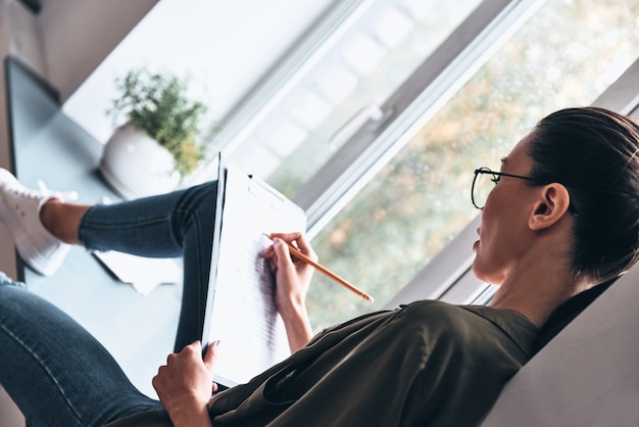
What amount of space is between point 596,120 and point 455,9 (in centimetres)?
96

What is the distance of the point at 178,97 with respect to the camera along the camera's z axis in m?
1.97

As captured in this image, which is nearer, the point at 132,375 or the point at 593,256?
the point at 593,256

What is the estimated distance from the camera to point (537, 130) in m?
1.20

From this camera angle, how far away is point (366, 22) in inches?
83.7

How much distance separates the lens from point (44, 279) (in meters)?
1.61

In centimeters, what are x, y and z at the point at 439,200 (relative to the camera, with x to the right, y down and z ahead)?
(26, -3, 194)

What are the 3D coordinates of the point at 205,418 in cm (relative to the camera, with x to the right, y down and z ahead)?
(-14, 24, 105)

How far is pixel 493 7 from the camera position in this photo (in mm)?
1908

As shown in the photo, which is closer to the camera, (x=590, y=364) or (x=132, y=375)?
(x=590, y=364)

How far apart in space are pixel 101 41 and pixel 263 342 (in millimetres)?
992

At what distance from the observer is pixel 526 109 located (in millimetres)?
1927

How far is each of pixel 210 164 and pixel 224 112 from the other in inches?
5.2

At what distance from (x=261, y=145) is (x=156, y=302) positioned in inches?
21.3

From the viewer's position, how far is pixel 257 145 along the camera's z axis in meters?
2.19

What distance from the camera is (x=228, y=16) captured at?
2.05 m

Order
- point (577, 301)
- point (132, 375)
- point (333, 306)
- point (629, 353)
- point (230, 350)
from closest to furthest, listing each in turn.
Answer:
point (629, 353) → point (577, 301) → point (230, 350) → point (132, 375) → point (333, 306)

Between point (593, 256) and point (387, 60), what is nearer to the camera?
point (593, 256)

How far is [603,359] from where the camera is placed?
0.81 m

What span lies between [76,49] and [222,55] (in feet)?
1.13

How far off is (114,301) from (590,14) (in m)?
1.16

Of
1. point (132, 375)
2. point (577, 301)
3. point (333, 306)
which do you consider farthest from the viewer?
point (333, 306)

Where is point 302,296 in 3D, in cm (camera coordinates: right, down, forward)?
(-3, 14, 145)
